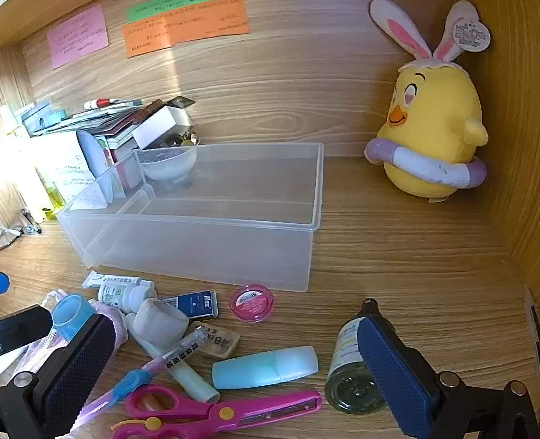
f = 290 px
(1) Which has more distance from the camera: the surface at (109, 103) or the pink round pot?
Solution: The surface at (109, 103).
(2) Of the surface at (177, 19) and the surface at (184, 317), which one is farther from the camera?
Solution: The surface at (177, 19).
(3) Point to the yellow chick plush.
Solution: (432, 133)
